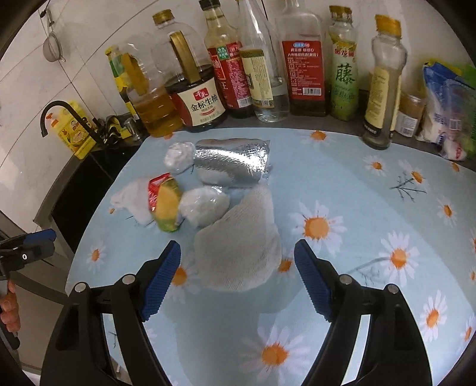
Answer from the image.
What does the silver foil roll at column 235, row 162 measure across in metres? 0.055 meters.
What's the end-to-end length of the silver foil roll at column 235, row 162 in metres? 0.079 meters.
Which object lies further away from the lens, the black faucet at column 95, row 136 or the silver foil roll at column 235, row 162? The black faucet.
